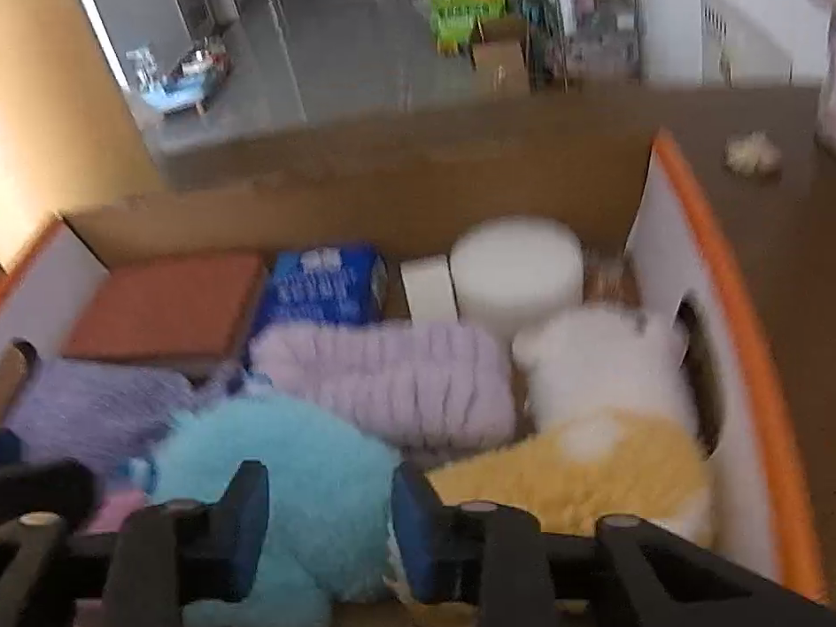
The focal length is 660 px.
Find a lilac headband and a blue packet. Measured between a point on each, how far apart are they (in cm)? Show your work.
Lilac headband: at (383, 382), depth ≈ 22.8 cm
Blue packet: at (325, 284), depth ≈ 31.0 cm
Offset in the image plane ≈ 4.4 cm
Depth offset = 31.0 − 22.8 = 8.2 cm
Total distance = √(offset in the image plane² + depth offset²) = √(4.4² + 8.2²) = 9.3 cm
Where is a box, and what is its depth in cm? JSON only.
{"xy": [763, 408], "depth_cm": 15.3}
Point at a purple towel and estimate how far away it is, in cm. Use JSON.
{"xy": [99, 408], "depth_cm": 26.1}
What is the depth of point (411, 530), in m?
0.107
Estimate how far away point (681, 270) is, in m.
0.230
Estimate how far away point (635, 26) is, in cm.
164.5
